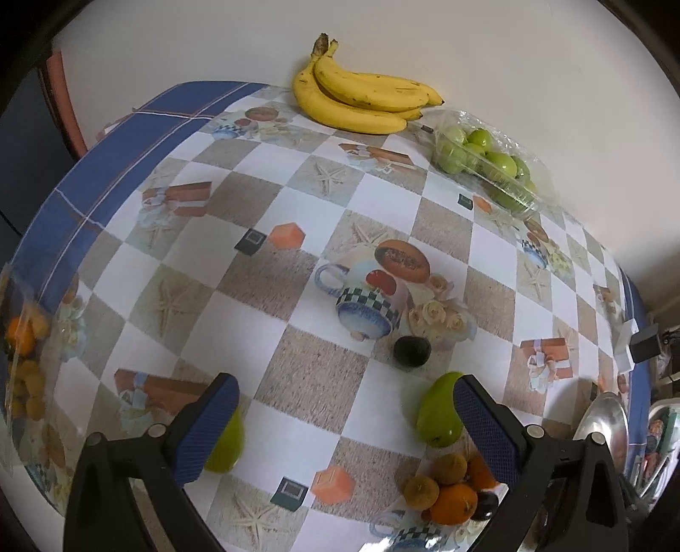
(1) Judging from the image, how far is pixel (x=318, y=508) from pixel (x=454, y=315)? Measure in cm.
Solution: Around 19.4 centimetres.
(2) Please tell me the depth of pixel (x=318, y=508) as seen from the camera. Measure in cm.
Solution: Around 14.3 centimetres.
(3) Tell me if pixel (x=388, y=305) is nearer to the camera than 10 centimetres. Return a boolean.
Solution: False
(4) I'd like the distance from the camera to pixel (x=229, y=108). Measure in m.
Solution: Around 0.299 metres.
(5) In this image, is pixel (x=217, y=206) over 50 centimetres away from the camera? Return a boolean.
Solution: False
